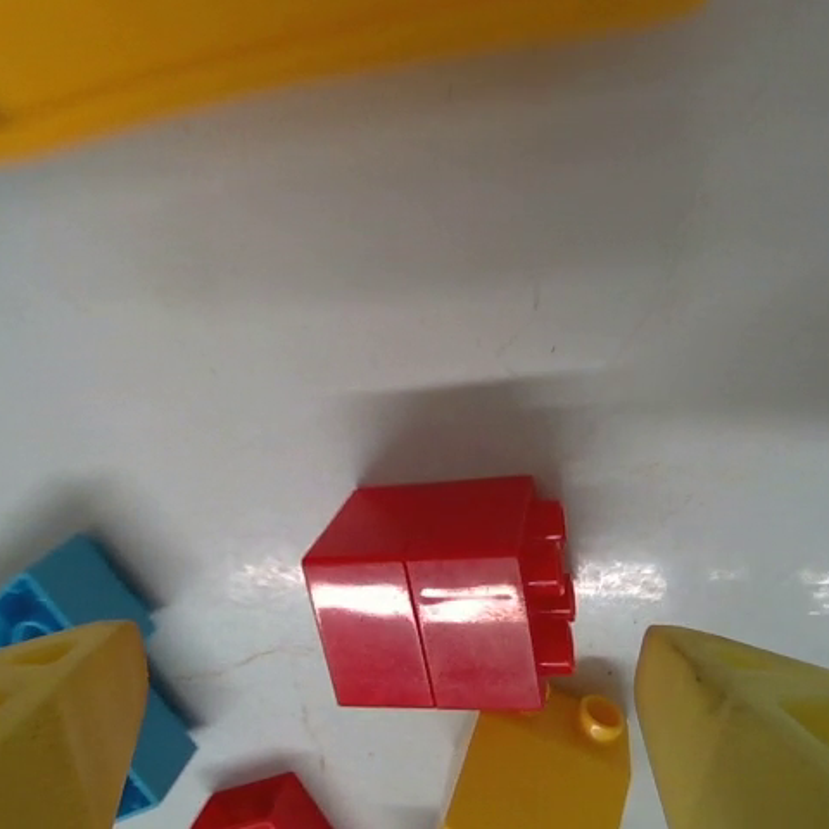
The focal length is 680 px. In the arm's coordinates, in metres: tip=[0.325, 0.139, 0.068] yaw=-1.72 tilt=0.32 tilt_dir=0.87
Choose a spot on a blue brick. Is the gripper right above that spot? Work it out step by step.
Blue brick: at (92, 584)
Going straight down, the gripper lands at: (425, 581)
Error right in the image: about -0.087 m
Error up in the image: about -0.027 m
Image right, in the arm's axes = (cos(yaw), sin(yaw)) = (cos(-1.72), sin(-1.72)) = (-0.149, -0.989)
Image up, in the arm's axes = (-sin(yaw), cos(yaw)) = (0.989, -0.149)
Move = error right * image right + error up * image up = -0.087 * (-0.149, -0.989) + (-0.027) * (0.989, -0.149) = (-0.014, 0.090) m
Goal = tip + move = (0.325, 0.139) + (-0.014, 0.090) = (0.311, 0.229) m
Length of the move = sqrt((-0.014)^2 + 0.090^2) = 0.091 m
Lined up (within 0.02 m)? 0.091 >= 0.02, so no
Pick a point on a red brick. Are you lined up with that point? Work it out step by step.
Red brick: at (437, 588)
Going straight down, the gripper lands at: (425, 581)
Error right in the image: about 0.001 m
Error up in the image: about -0.001 m
Image right, in the arm's axes = (cos(yaw), sin(yaw)) = (cos(-1.72), sin(-1.72)) = (-0.149, -0.989)
Image up, in the arm's axes = (-sin(yaw), cos(yaw)) = (0.989, -0.149)
Move = error right * image right + error up * image up = 0.001 * (-0.149, -0.989) + (-0.001) * (0.989, -0.149) = (-0.001, -0.001) m
Goal = tip + move = (0.325, 0.139) + (-0.001, -0.001) = (0.324, 0.138) m
Length of the move = sqrt((-0.001)^2 + (-0.001)^2) = 0.001 m
Lined up (within 0.02 m)? 0.001 < 0.02, so yes
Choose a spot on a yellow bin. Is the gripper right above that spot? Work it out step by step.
Yellow bin: at (265, 52)
Going straight down, the gripper lands at: (425, 581)
Error right in the image: about -0.024 m
Error up in the image: about 0.080 m
Image right, in the arm's axes = (cos(yaw), sin(yaw)) = (cos(-1.72), sin(-1.72)) = (-0.149, -0.989)
Image up, in the arm's axes = (-sin(yaw), cos(yaw)) = (0.989, -0.149)
Move = error right * image right + error up * image up = -0.024 * (-0.149, -0.989) + 0.080 * (0.989, -0.149) = (0.083, 0.012) m
Goal = tip + move = (0.325, 0.139) + (0.083, 0.012) = (0.408, 0.151) m
Length of the move = sqrt(0.083^2 + 0.012^2) = 0.084 m
Lined up (within 0.02 m)? 0.084 >= 0.02, so no
